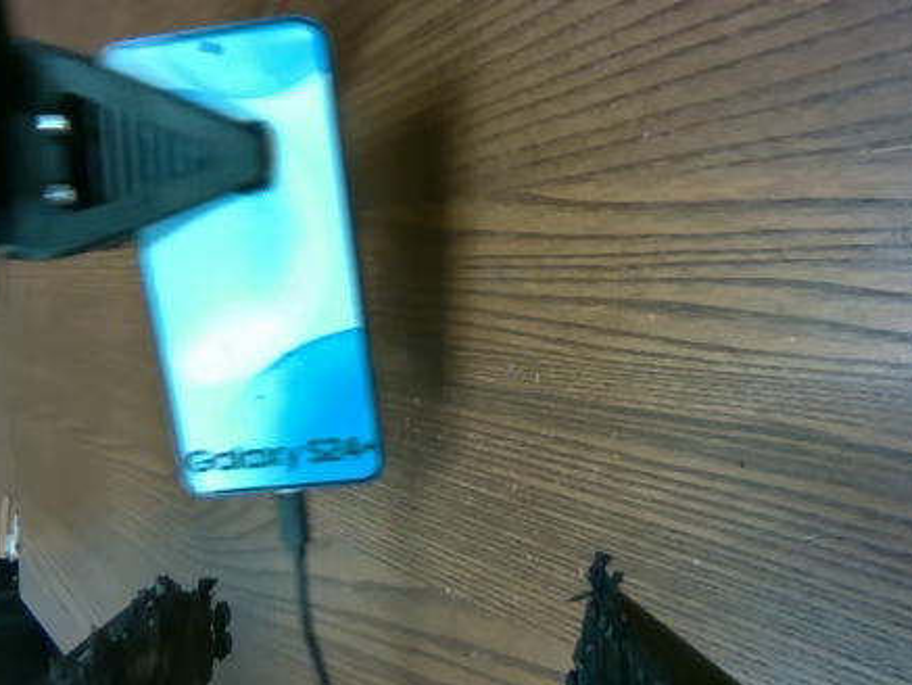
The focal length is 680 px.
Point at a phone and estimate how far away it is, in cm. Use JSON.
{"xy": [251, 274], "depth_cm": 23.2}
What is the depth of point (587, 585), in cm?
23.4
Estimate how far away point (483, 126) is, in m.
0.259
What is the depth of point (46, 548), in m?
0.739
